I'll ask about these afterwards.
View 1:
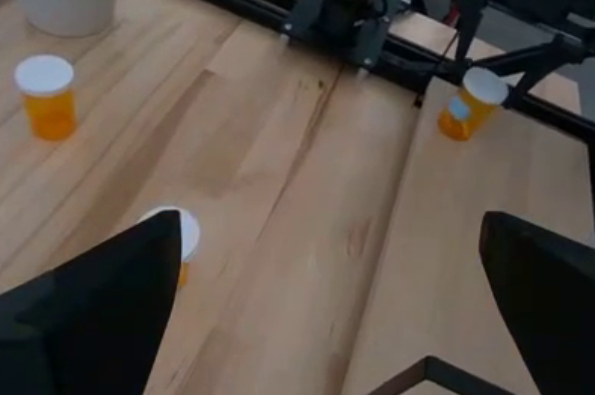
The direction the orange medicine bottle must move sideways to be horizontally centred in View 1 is left.
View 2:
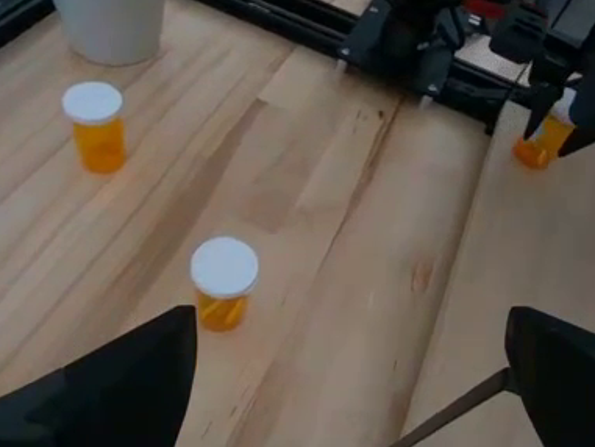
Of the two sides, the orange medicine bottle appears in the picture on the left.
